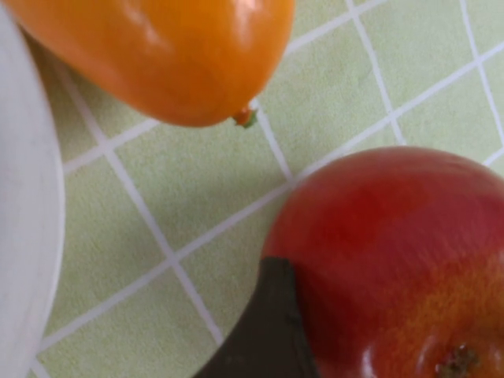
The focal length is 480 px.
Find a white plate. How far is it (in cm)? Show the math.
Position in the image: (32, 190)
Endpoints: (32, 61), (32, 361)
Size in pixels = 361 - 61 = 300 px
Physical size ≈ 7.3 cm
Distance from the camera = focal length * physical size / size in pixels = 480 * 7.3 / 300 = 11.7 cm
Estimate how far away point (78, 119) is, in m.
0.134
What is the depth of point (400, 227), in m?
0.102
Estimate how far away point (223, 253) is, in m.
0.156
